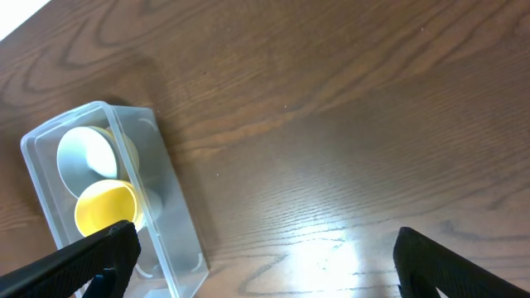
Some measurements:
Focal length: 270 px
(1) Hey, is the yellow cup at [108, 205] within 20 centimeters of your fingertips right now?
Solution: no
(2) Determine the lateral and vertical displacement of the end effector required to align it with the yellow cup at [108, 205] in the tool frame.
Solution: left: 21.3 centimeters / down: 15.2 centimeters
